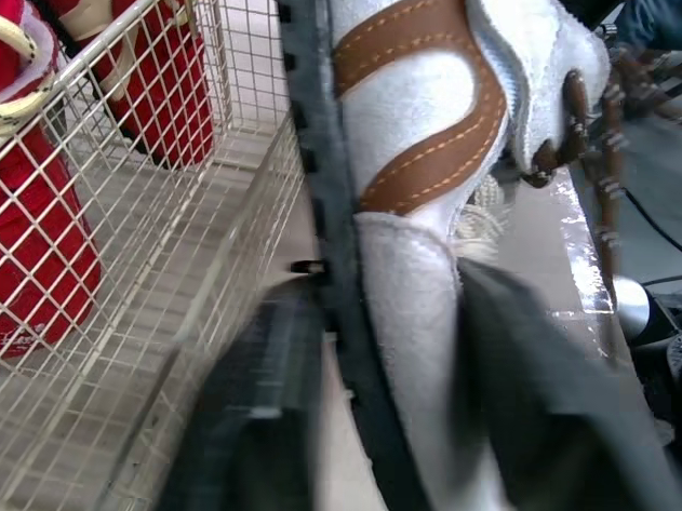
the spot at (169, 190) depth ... 0.31 meters
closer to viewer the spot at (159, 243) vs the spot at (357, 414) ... The spot at (357, 414)
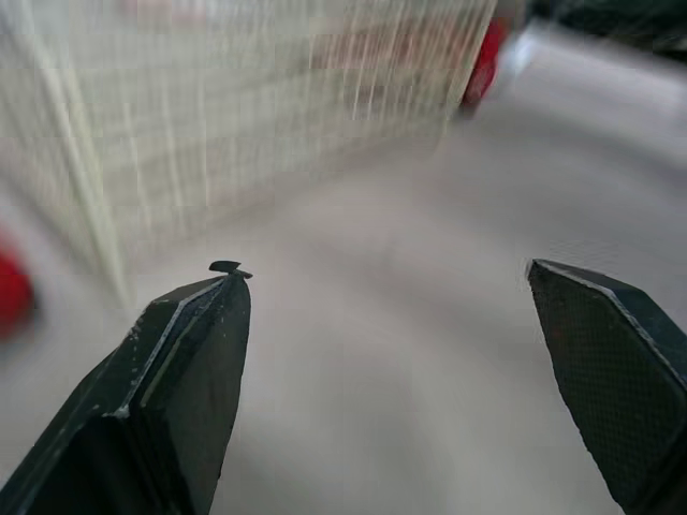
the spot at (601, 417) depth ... 0.07 meters
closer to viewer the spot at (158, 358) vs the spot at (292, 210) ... The spot at (158, 358)
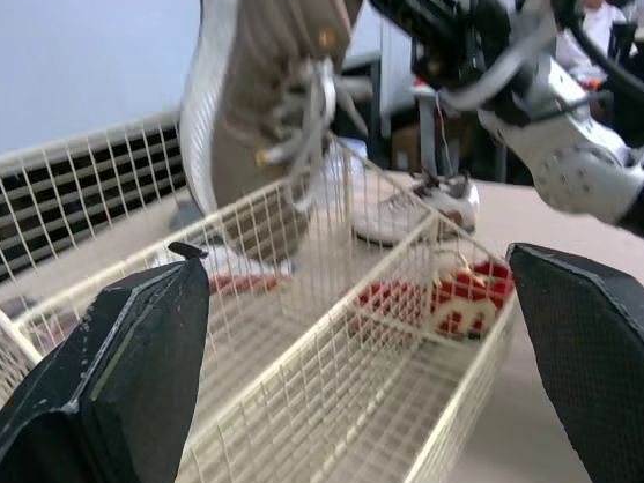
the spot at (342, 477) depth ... 0.30 meters
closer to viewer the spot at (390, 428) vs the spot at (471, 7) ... The spot at (471, 7)
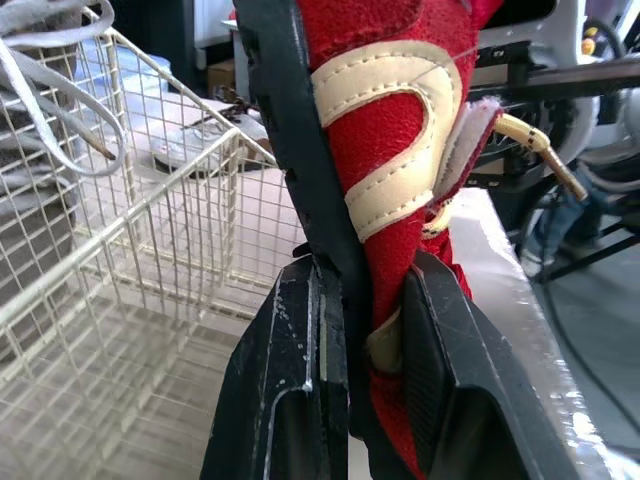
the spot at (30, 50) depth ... 0.16 meters
